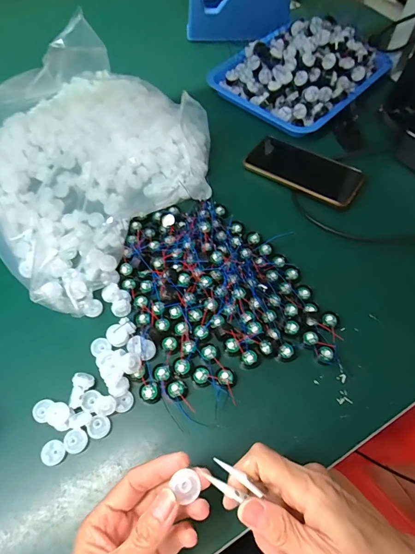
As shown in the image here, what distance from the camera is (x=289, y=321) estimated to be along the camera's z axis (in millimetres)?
390

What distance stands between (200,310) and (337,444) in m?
0.193

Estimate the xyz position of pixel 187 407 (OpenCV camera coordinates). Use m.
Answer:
(-0.020, 0.130, 0.344)

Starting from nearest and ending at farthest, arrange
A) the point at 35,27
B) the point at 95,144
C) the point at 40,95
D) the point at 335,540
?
the point at 335,540
the point at 95,144
the point at 40,95
the point at 35,27

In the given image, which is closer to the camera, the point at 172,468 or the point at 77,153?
the point at 172,468

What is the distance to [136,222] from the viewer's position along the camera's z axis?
45.8 centimetres

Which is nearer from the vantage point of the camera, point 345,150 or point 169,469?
point 169,469

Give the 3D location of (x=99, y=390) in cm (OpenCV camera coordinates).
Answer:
(-11.1, 11.6, 35.5)

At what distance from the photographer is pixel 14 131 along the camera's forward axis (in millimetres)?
512

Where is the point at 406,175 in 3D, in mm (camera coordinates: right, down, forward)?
(304, -155, 528)

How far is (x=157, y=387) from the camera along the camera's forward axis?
0.353 meters

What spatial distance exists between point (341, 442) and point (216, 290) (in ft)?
0.660

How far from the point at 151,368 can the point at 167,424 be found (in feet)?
0.187

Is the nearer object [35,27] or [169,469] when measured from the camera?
[169,469]

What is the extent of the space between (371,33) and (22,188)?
627mm

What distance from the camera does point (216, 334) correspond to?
15.04 inches

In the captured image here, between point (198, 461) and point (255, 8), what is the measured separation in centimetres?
77.6

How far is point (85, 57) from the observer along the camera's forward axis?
1.844ft

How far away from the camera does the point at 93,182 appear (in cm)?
49.2

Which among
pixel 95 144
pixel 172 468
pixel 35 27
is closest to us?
pixel 172 468

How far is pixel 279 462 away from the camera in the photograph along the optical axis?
9.03 inches

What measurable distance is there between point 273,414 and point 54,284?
0.277 meters

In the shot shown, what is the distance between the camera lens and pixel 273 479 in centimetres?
22.6
